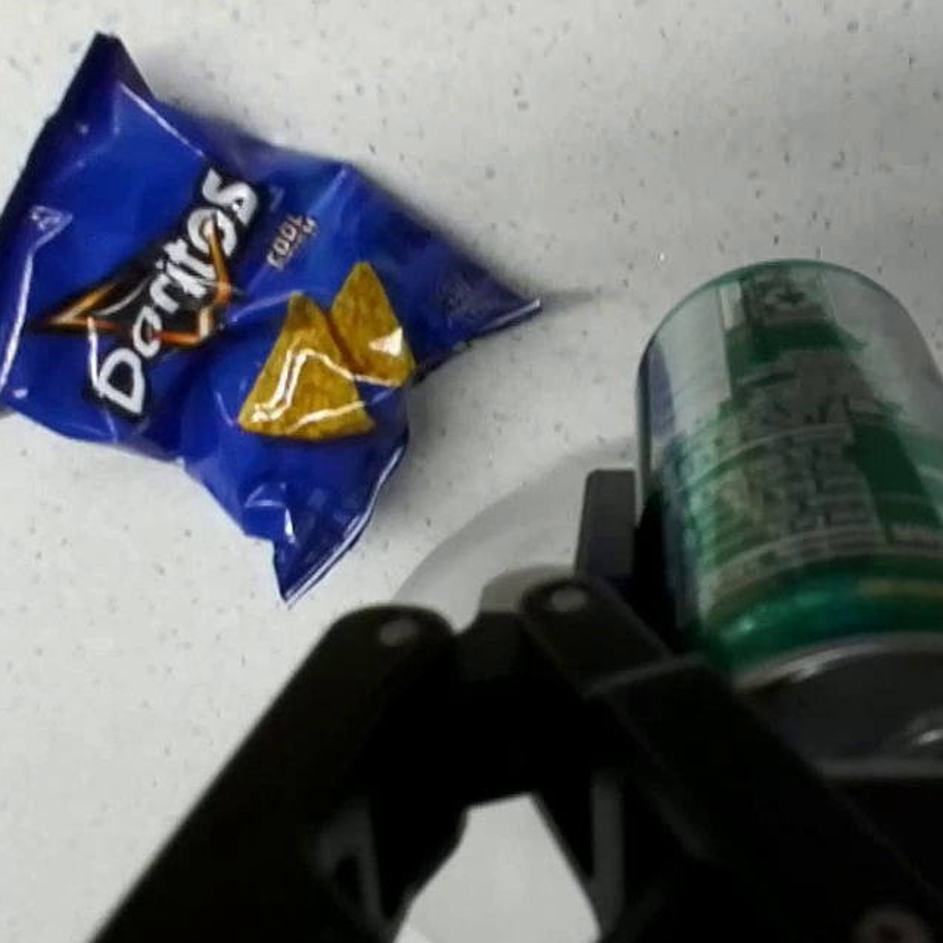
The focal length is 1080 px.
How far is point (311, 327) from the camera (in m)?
0.318
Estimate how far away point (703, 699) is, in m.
0.094
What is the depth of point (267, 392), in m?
0.325
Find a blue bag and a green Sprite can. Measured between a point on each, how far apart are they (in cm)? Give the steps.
Blue bag: at (218, 295), depth ≈ 32.4 cm
Green Sprite can: at (867, 612), depth ≈ 11.9 cm
Difference across the image ≈ 16.0 cm
Depth difference = 32.4 - 11.9 = 20.5 cm
Straight-line distance = √(difference across the image² + depth difference²) = √(16.0² + 20.5²) = 26.0 cm
